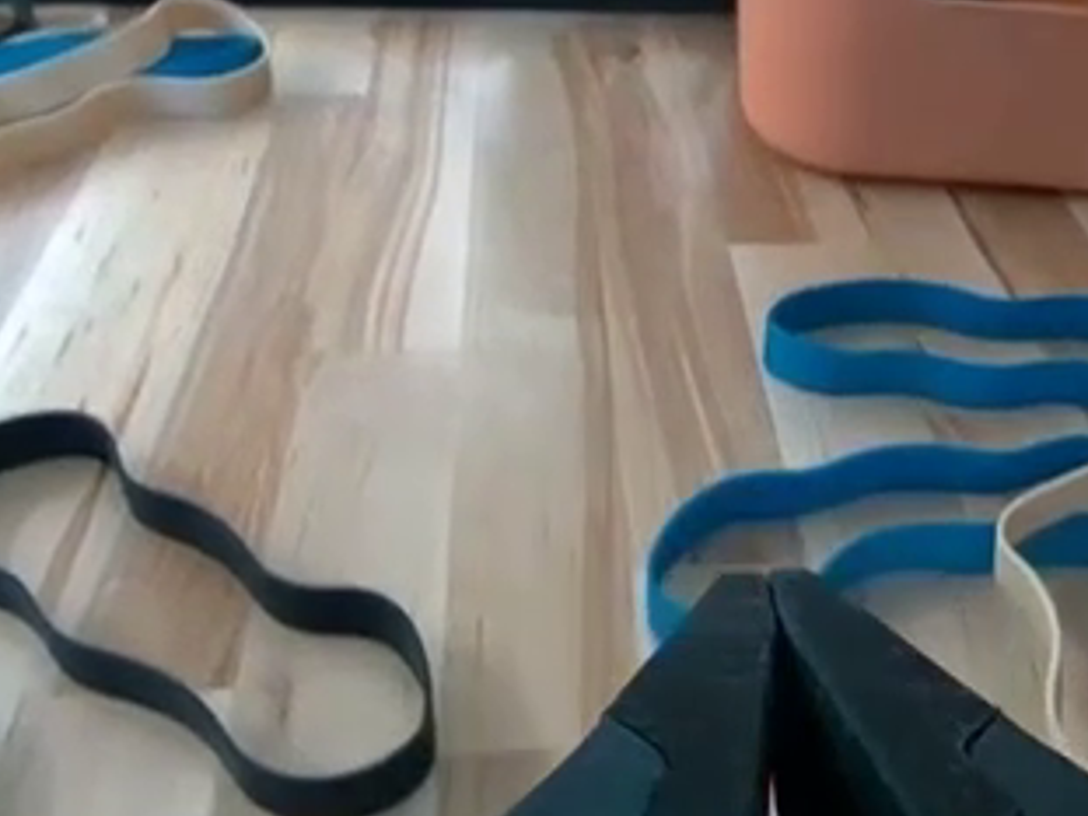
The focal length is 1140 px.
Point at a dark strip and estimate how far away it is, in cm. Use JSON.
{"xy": [47, 436], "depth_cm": 29.5}
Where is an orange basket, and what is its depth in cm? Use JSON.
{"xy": [911, 85], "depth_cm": 38.8}
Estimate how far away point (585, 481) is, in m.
0.297
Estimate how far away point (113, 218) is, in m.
0.381
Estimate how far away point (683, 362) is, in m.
0.337
